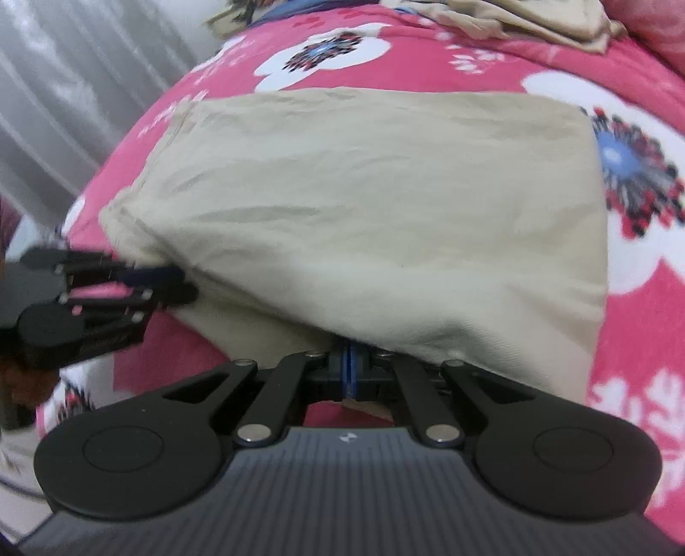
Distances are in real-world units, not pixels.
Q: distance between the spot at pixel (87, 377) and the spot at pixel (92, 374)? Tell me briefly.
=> About 0.4 inches apart.
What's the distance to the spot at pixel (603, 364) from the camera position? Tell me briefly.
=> Close to 4.7 inches.
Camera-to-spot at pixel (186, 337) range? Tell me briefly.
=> Estimated at 8.3 inches.
